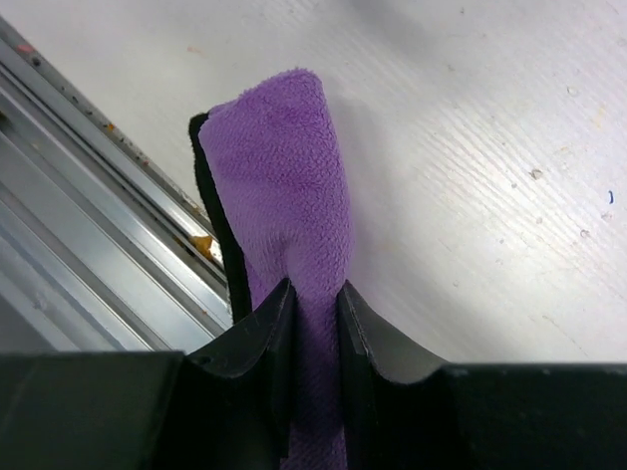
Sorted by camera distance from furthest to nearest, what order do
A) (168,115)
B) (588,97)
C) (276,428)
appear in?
1. (168,115)
2. (588,97)
3. (276,428)

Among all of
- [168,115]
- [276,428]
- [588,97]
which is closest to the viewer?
[276,428]

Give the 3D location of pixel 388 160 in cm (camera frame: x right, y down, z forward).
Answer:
(3.3, -3.3, 17.5)

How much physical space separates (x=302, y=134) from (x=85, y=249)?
0.470ft

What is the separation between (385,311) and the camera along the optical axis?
0.593ft

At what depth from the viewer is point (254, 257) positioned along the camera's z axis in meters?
0.13

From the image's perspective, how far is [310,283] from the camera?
125 millimetres

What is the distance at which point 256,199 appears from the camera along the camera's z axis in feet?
0.43

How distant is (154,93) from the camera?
19.5 centimetres

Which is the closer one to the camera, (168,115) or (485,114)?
(485,114)

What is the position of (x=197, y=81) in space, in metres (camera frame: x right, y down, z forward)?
(-0.056, -0.074, 0.190)

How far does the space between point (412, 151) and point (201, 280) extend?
0.387 ft

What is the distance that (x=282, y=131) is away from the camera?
133 millimetres

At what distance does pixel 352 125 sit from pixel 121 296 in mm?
145

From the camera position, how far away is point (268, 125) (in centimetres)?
13.4

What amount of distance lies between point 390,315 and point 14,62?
234 millimetres

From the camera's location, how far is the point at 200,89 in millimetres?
190

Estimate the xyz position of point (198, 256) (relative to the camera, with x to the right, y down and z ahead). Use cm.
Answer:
(-5.7, 1.1, 19.8)

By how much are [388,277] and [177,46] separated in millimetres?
150

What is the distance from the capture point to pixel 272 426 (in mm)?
68

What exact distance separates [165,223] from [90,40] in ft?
0.33

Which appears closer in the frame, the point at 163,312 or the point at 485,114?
the point at 485,114
